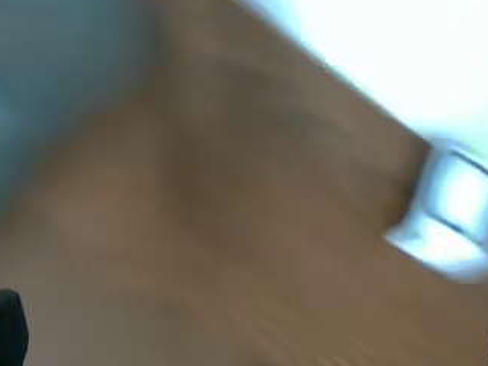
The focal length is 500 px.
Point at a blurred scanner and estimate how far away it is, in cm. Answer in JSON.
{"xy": [458, 208], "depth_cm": 56.5}
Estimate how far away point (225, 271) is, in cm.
50.7
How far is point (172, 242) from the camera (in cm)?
49.5
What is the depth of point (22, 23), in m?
0.499
